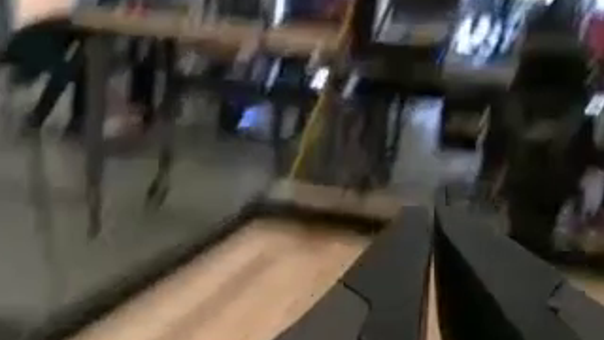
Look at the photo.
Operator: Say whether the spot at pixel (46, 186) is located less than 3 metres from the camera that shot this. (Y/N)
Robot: N
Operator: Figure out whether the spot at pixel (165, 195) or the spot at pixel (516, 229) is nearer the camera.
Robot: Going with the spot at pixel (516, 229).
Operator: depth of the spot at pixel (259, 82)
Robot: It's about 3.47 metres away.
